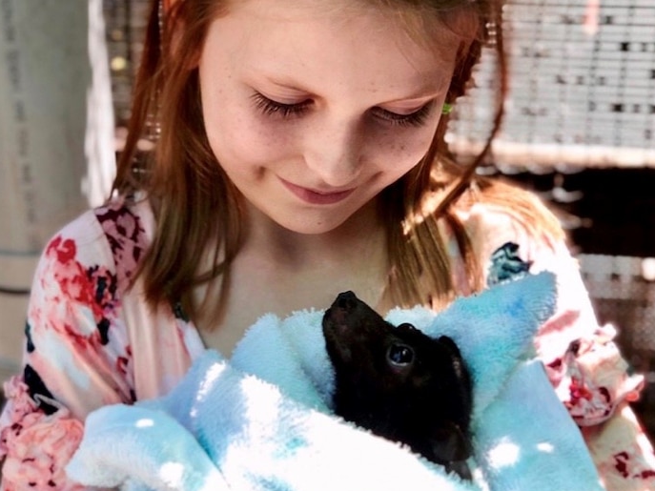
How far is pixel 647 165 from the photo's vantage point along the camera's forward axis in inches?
56.0

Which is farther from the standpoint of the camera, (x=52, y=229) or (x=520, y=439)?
(x=52, y=229)

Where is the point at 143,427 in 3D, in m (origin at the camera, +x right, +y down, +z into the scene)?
(-0.12, 0.12, 0.67)

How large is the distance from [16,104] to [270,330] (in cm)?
48

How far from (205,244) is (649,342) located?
45.5 inches

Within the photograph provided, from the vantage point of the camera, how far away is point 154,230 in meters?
0.81

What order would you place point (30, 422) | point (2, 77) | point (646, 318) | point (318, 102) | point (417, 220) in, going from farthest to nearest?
1. point (646, 318)
2. point (2, 77)
3. point (30, 422)
4. point (417, 220)
5. point (318, 102)

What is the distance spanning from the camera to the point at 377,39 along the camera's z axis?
55 centimetres

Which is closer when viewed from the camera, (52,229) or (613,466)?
(613,466)

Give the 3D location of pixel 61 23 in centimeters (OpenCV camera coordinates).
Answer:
(-25, -21, 92)

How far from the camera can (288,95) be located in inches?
22.3

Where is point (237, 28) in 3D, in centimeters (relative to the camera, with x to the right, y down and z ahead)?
(-5, -13, 59)

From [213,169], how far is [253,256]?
8cm

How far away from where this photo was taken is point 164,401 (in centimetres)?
71

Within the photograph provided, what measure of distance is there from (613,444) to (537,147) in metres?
0.75

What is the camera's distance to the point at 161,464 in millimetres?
645

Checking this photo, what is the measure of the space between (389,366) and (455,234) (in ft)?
0.58

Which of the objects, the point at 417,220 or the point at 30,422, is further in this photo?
the point at 30,422

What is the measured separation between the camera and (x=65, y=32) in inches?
36.4

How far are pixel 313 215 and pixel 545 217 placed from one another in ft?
0.89

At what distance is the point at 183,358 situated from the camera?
746 mm

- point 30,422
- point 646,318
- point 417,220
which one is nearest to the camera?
point 417,220

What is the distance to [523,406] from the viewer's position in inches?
25.4
